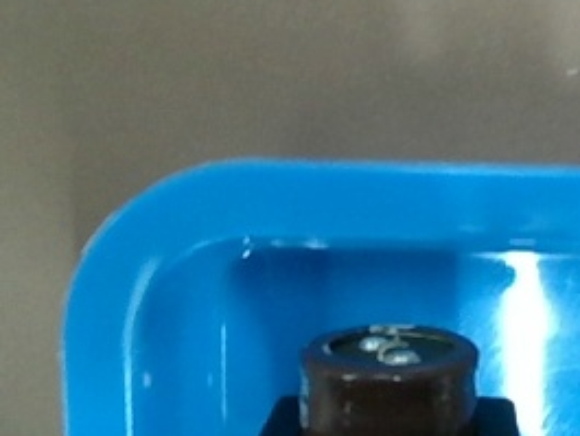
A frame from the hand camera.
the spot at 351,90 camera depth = 0.183 m
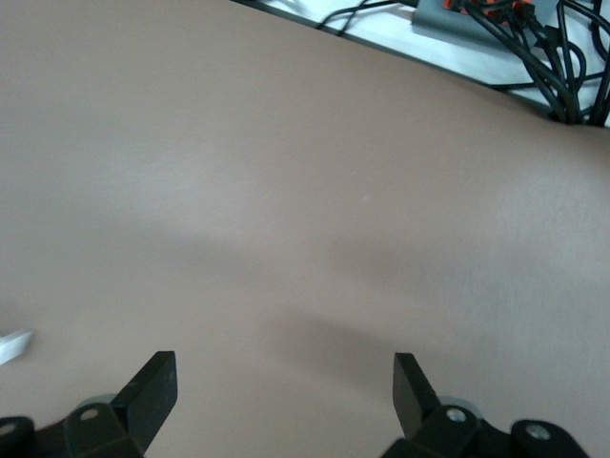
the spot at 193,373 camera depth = 0.300 m
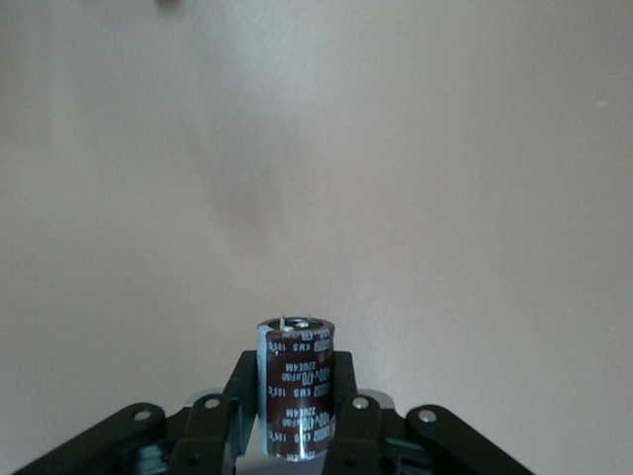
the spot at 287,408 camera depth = 0.134 m
